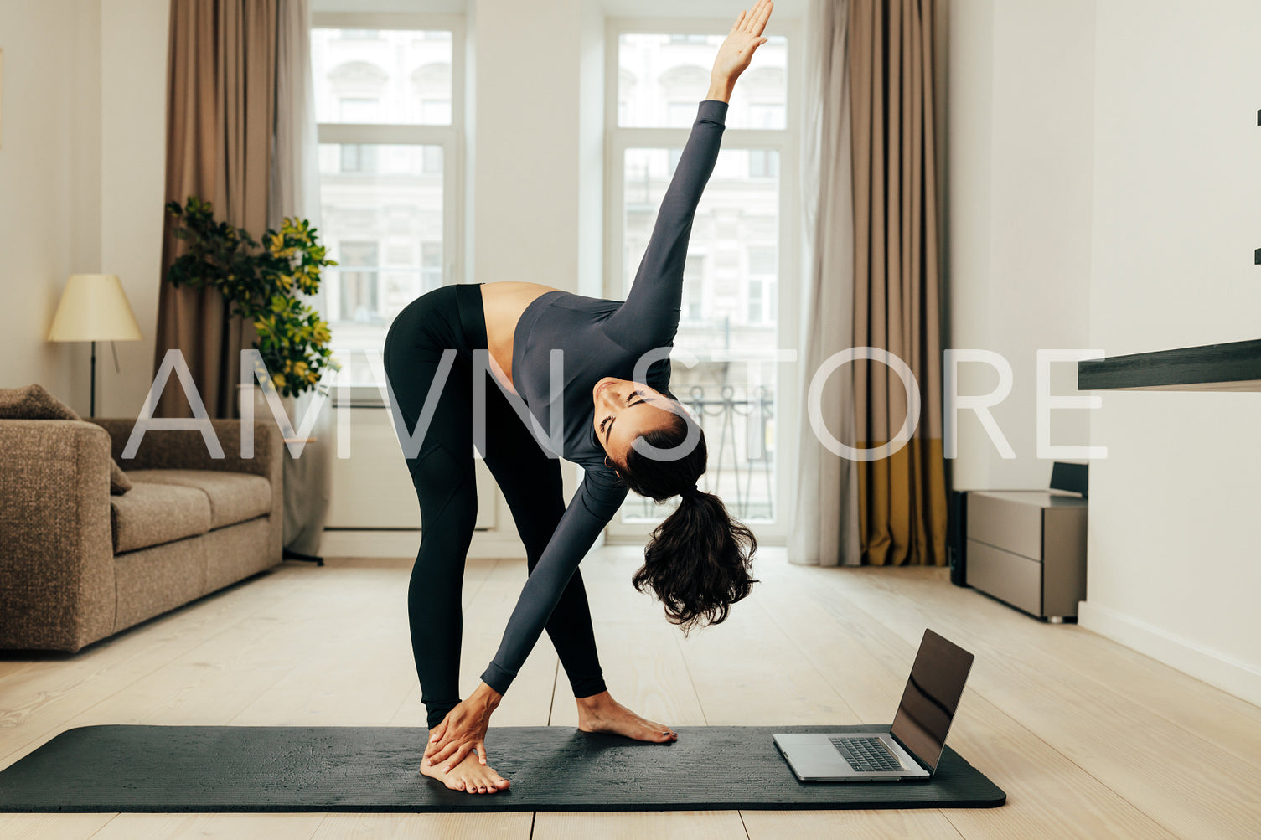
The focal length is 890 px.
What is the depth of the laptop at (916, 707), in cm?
162.4
